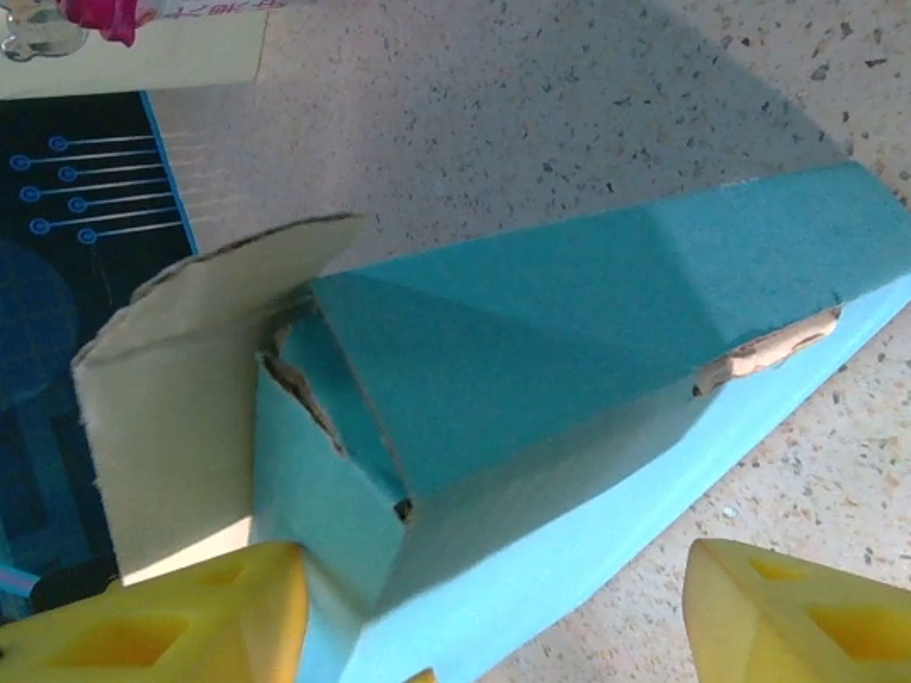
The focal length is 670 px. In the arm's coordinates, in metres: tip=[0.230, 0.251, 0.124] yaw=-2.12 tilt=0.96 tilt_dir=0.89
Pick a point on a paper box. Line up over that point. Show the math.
Paper box: at (485, 417)
Where the gripper would land: (495, 576)
Gap right in the image ≈ 0.007 m
Gap up in the image ≈ 0.030 m
Image right, in the arm's axes = (cos(yaw), sin(yaw)) = (cos(-2.12), sin(-2.12)) = (-0.522, -0.853)
Image up, in the arm's axes = (-sin(yaw), cos(yaw)) = (0.853, -0.522)
Move = gap right · image right + gap up · image up = 0.007 · (-0.522, -0.853) + 0.030 · (0.853, -0.522) = (0.022, -0.022) m
Goal = tip + move = (0.230, 0.251) + (0.022, -0.022) = (0.252, 0.229) m
Length of the move = √(0.022² + (-0.022)²) = 0.031 m
Lined up before moving (within 0.02 m)? 0.031 ≥ 0.02, so no
